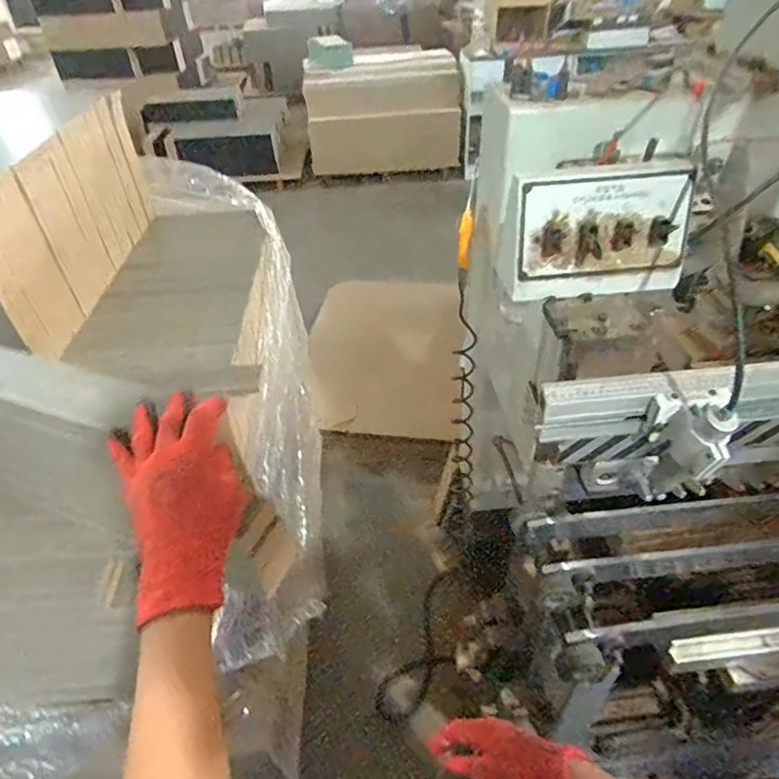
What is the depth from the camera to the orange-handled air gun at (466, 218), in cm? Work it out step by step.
Opposite edges: (472, 178), (460, 270)
Physical span across the view ≈ 20.5 cm
Span in pixels = √((472 − 460)² + (270 − 178)²) = 93 px
Focal length ≈ 550 px
Distance = focal length × physical span ÷ span in pixels = 550 × 20.5 ÷ 93 = 121.2 cm
